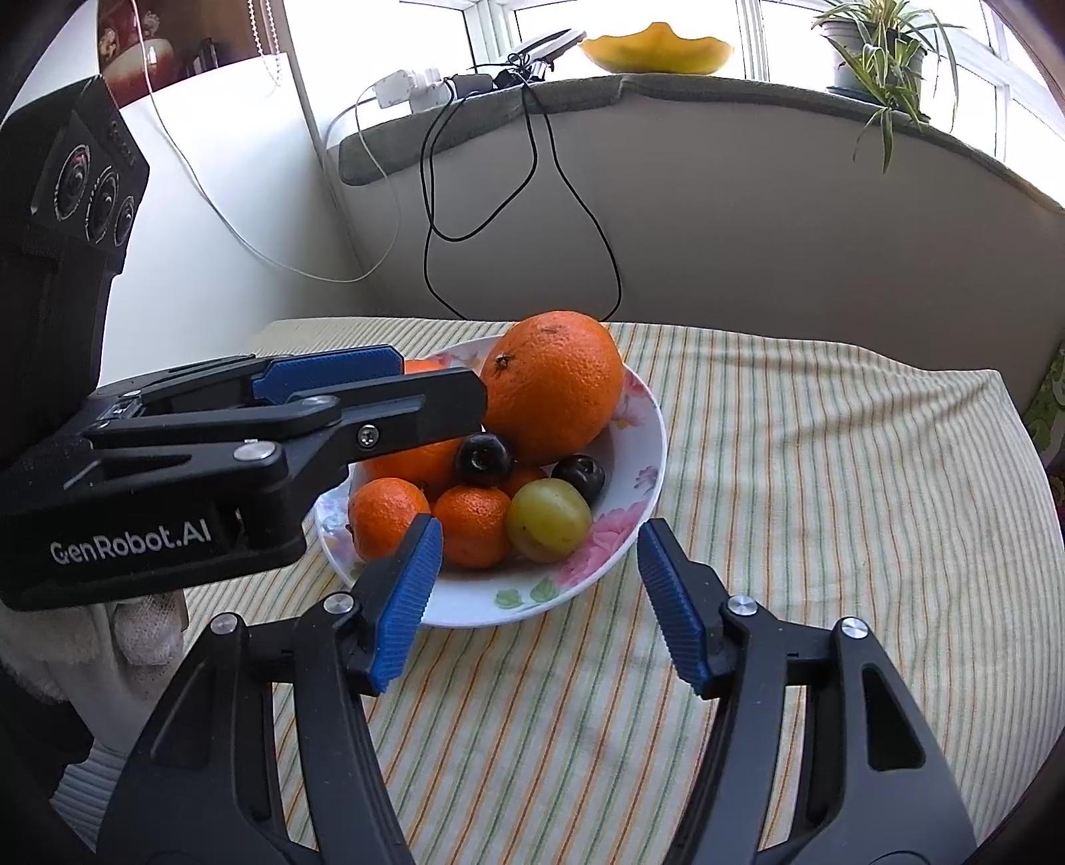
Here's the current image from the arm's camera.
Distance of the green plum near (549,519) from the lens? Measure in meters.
~0.144 meters
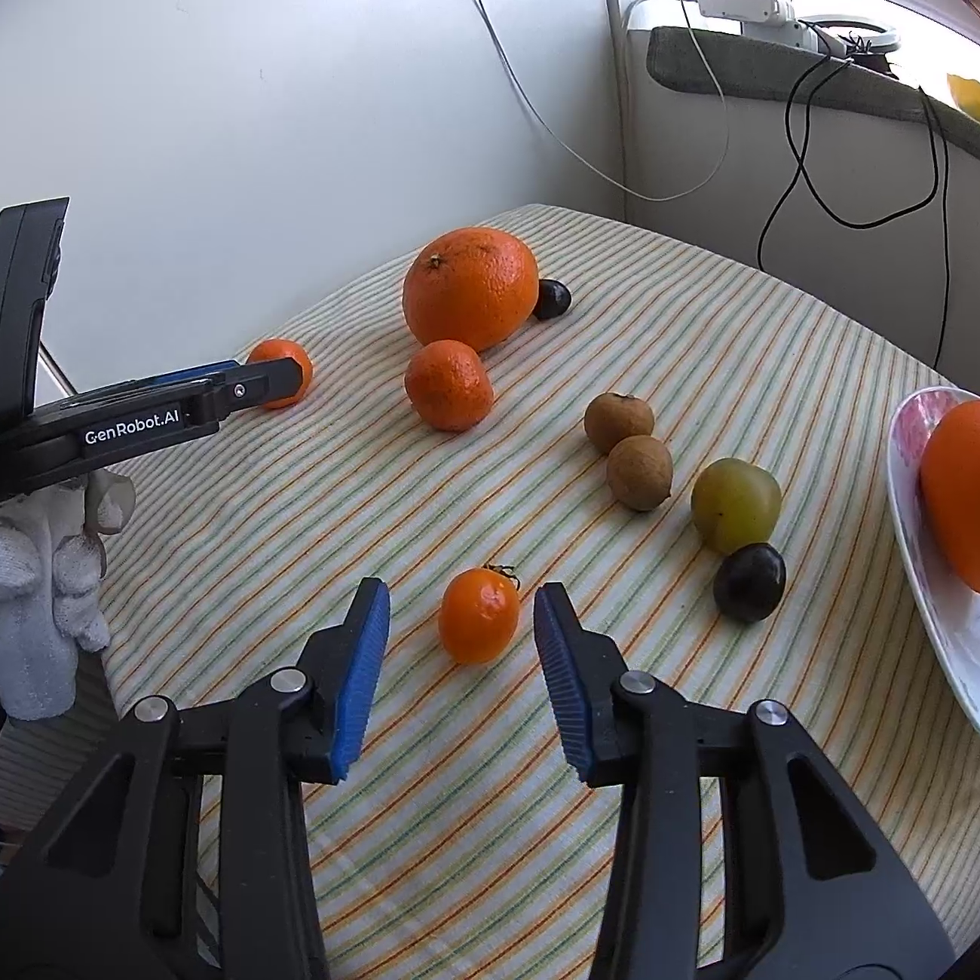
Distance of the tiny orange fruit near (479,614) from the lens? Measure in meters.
~0.126 meters
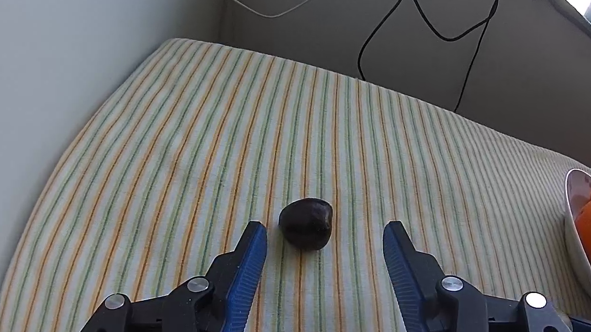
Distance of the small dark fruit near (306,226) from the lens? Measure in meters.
~0.128 meters
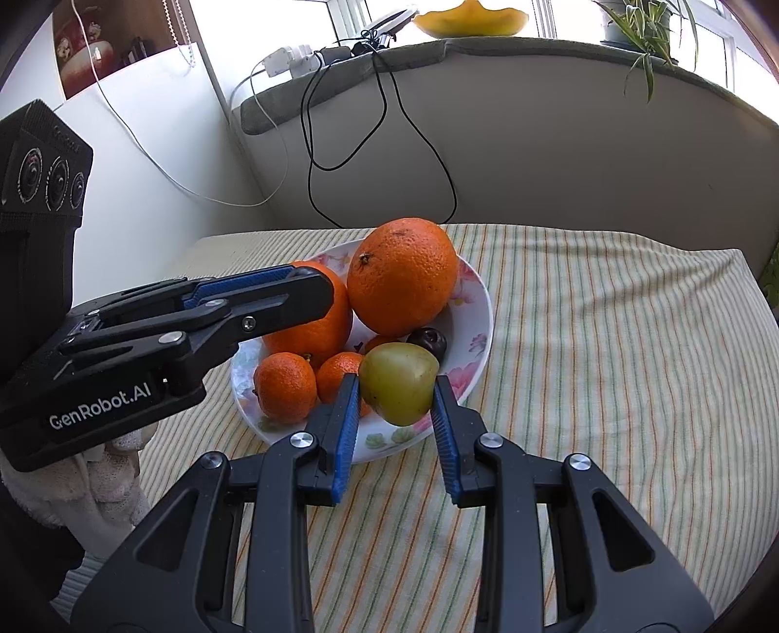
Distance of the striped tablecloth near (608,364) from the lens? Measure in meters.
~0.152 meters
